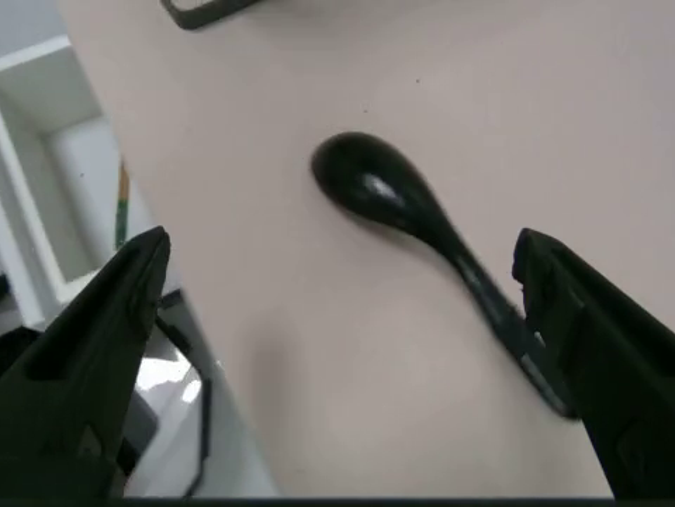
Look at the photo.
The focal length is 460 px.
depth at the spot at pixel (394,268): 0.219 metres.
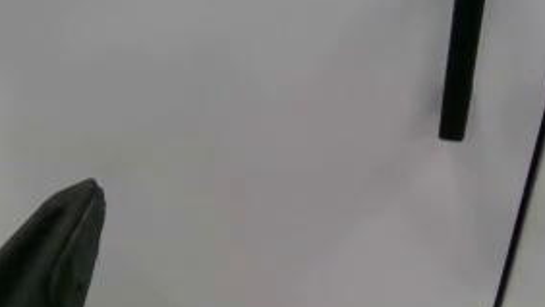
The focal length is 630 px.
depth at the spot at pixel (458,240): 0.303 metres.
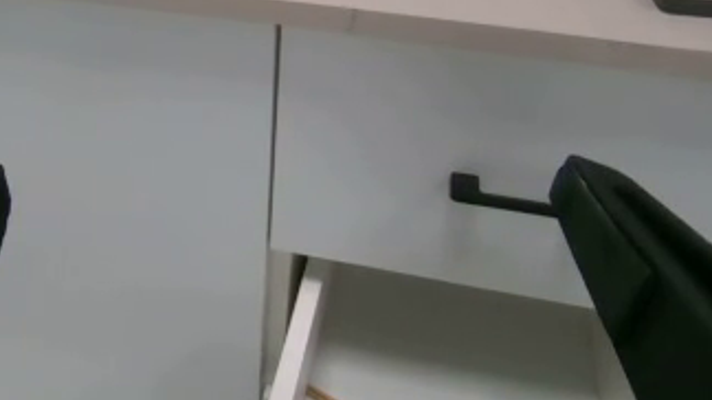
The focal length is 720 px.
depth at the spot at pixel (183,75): 0.510 metres.
